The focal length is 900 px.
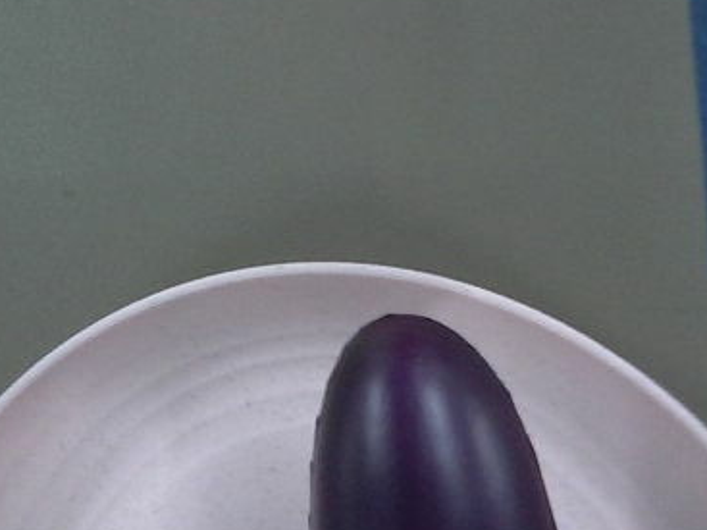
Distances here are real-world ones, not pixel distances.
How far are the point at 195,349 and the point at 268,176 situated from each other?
0.053m

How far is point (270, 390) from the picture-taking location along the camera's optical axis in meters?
0.232

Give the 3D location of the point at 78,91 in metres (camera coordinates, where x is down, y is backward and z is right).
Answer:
(-0.050, -0.260, -0.080)

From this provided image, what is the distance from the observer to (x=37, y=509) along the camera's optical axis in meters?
0.233

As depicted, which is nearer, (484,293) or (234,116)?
(484,293)

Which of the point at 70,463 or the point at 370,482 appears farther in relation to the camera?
the point at 70,463

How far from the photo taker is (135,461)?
0.236m

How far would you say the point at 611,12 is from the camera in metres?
0.233

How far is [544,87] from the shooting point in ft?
0.773

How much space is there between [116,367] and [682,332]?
0.142m

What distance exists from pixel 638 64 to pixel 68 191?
0.162 m

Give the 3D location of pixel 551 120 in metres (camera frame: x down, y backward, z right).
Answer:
(-0.038, -0.235, 0.053)

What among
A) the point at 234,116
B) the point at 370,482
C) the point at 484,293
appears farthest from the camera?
the point at 234,116

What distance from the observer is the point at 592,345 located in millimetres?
199

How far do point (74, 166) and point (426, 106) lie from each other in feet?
0.337

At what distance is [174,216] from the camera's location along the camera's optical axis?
0.252 m

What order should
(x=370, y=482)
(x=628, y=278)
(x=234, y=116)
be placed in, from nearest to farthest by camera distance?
(x=370, y=482) → (x=628, y=278) → (x=234, y=116)

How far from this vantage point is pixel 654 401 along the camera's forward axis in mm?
195

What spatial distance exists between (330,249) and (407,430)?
0.090m

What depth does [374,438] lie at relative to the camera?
0.162 m

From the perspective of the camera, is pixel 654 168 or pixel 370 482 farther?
pixel 654 168

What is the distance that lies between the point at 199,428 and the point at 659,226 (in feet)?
0.425

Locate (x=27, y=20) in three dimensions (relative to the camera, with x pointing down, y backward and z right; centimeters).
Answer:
(-7.2, -26.5, -9.6)
